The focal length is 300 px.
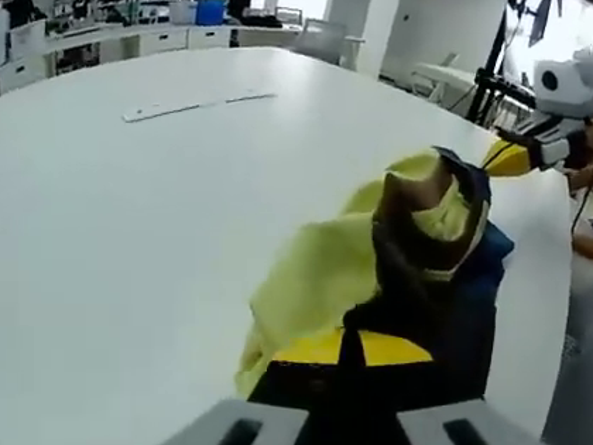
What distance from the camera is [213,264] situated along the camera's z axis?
0.207 m

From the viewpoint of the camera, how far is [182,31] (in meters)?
1.838

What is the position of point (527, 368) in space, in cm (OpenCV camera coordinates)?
(16.0, 11.2, 14.9)

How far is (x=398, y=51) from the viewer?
430.9cm

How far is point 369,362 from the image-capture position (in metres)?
0.087

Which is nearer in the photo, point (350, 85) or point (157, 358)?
point (157, 358)

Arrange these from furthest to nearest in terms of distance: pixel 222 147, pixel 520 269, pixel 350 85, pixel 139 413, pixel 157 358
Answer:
pixel 350 85
pixel 222 147
pixel 520 269
pixel 157 358
pixel 139 413

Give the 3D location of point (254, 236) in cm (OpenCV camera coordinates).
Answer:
(-3.3, 1.1, 23.4)

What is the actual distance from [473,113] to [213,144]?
93.3cm

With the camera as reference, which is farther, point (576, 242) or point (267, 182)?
point (576, 242)

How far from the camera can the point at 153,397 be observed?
4.98 inches

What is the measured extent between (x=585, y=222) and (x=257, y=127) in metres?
1.050

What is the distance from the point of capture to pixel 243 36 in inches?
91.50

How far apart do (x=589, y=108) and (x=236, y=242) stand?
38.1cm

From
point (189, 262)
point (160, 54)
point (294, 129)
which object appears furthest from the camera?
point (160, 54)

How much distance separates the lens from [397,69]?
14.672ft

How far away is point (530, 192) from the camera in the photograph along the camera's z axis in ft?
1.227

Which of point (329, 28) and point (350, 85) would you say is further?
point (329, 28)

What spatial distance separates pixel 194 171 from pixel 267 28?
105.28 inches

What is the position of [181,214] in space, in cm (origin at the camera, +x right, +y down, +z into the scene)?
(-9.9, -0.6, 24.3)

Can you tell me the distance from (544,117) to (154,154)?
1.525ft

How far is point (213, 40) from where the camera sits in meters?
2.048

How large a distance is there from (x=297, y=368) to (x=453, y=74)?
241.4 centimetres
